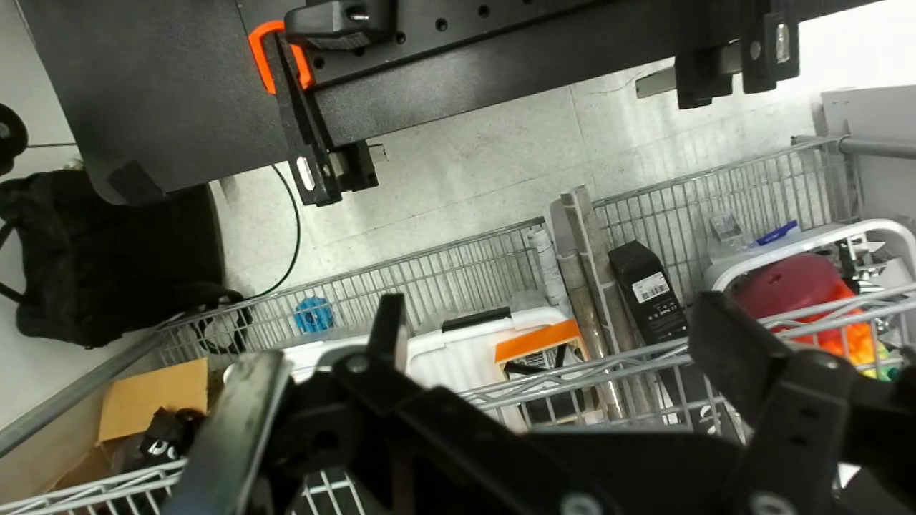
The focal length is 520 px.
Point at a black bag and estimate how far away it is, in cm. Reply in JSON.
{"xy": [108, 264], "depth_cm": 81.5}
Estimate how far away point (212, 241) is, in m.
1.08
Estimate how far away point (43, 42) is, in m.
0.34
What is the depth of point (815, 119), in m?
0.99
